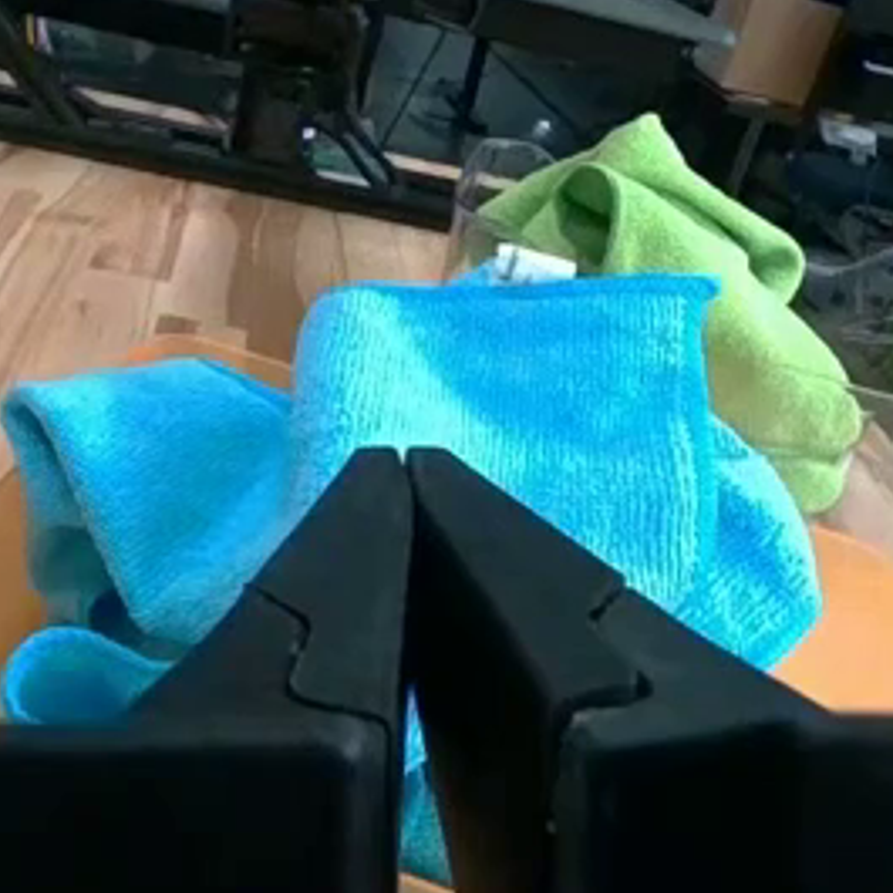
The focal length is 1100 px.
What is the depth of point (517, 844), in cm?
6.8
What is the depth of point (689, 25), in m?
1.126
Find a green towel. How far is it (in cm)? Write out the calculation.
Pixel: (614, 207)
Opposite edges: (566, 160), (858, 430)
Apparent size = √((858 - 566)² + (430 - 160)²) = 398 px
Real size ≈ 16.0 cm
Distance from the camera = focal length · real size / apparent size = 1100 · 16.0 / 398 = 44.2 cm
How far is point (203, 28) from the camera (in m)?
1.092
